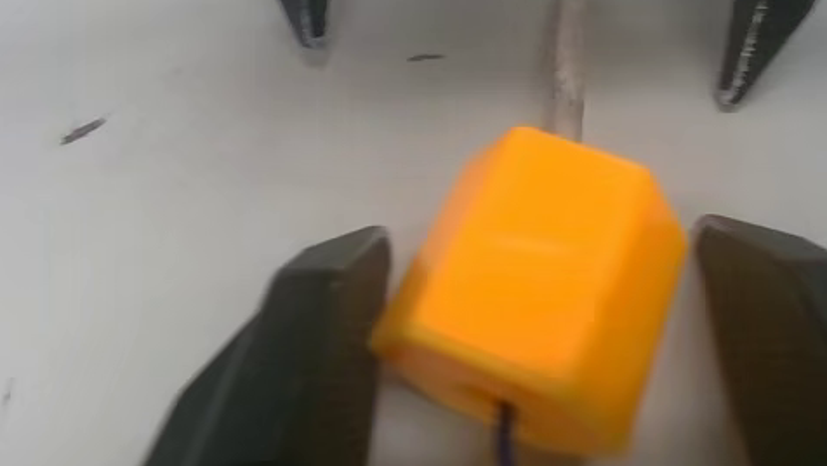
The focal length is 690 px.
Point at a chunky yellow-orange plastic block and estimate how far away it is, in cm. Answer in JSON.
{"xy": [530, 303], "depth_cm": 7.1}
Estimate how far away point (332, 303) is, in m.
0.074
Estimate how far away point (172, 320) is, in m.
0.100
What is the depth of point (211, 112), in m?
0.120
